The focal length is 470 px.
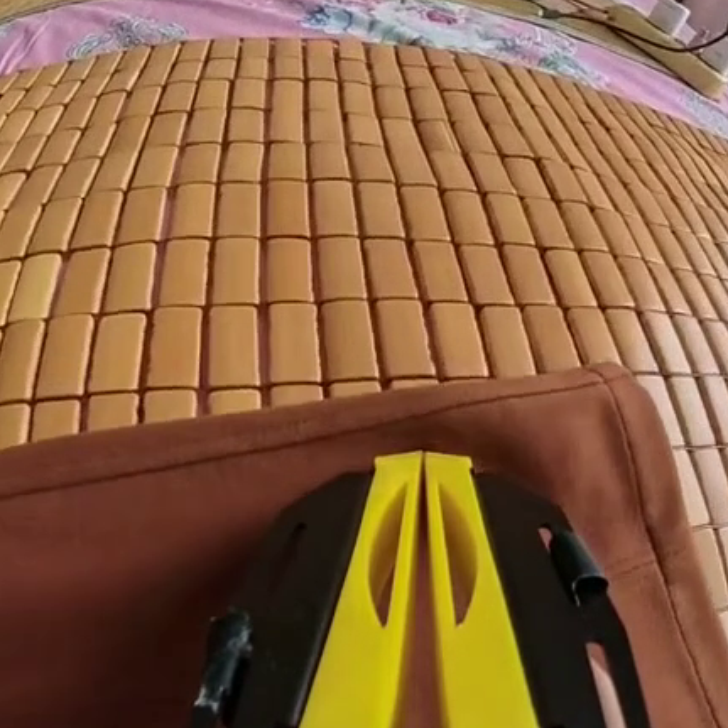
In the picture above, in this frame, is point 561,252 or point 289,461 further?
point 561,252

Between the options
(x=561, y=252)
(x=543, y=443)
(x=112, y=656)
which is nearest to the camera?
(x=112, y=656)

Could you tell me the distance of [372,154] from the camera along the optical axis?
0.247 meters

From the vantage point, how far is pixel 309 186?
0.753ft

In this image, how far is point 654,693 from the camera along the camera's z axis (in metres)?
0.115

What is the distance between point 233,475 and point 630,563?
0.141 m

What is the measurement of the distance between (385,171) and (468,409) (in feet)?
0.467

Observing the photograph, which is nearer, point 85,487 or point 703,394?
point 85,487

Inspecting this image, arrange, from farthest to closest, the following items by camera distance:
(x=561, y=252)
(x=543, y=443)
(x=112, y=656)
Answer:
1. (x=561, y=252)
2. (x=543, y=443)
3. (x=112, y=656)

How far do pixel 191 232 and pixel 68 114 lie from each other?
0.519 ft

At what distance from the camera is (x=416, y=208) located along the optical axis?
0.748 feet

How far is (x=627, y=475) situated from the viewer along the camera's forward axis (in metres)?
0.155

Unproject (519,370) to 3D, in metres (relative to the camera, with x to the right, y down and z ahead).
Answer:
(0.062, 0.002, 0.185)

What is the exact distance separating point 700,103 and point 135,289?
586 millimetres

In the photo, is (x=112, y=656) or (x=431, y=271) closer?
(x=112, y=656)

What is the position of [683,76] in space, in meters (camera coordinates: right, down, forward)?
(0.366, -0.372, 0.445)

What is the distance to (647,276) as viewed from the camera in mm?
227

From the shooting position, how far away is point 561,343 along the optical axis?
19.5 centimetres

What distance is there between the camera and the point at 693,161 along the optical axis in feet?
1.064

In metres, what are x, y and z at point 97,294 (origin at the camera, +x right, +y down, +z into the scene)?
(-0.110, -0.032, 0.183)

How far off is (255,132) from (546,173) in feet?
0.542

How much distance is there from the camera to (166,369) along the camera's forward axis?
16.9 cm
